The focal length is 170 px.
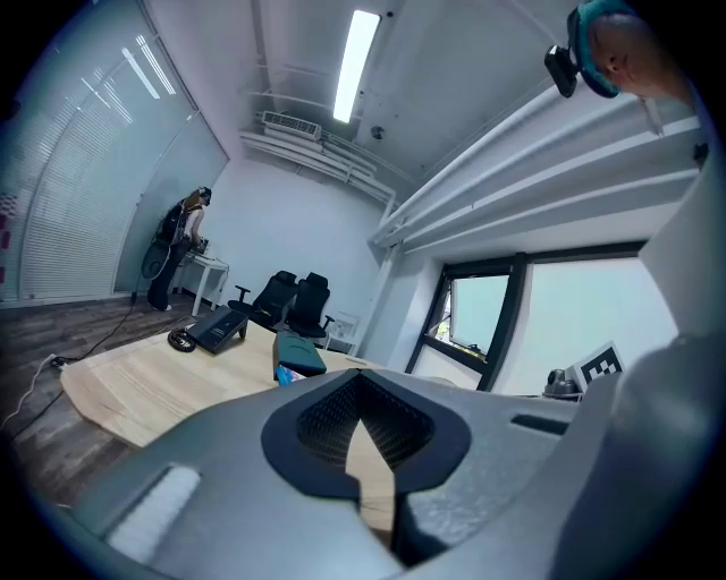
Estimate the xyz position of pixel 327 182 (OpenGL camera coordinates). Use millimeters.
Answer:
(-602, 1834, -2726)

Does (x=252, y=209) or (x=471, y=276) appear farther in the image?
(x=252, y=209)

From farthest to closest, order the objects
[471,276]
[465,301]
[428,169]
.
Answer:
[428,169], [465,301], [471,276]

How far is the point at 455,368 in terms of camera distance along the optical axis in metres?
1.347

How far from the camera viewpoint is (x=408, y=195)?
2753mm

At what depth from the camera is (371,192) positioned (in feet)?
8.453

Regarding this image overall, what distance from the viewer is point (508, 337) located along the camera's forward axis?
0.960m

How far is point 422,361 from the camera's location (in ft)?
5.850

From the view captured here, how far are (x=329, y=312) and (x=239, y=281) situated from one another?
1.515m

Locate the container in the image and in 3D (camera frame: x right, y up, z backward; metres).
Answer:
[301, 356], at (-0.198, -0.229, -0.525)

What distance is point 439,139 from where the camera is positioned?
171.6 centimetres

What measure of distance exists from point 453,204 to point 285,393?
5.083 feet

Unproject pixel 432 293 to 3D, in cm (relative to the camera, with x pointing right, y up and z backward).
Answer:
(82.7, -8.3, -190.7)

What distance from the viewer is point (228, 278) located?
2313mm

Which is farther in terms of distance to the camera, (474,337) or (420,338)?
(420,338)

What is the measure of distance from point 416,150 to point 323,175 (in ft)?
5.308

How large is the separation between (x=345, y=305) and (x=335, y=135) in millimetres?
2728

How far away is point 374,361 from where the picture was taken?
2.086 metres
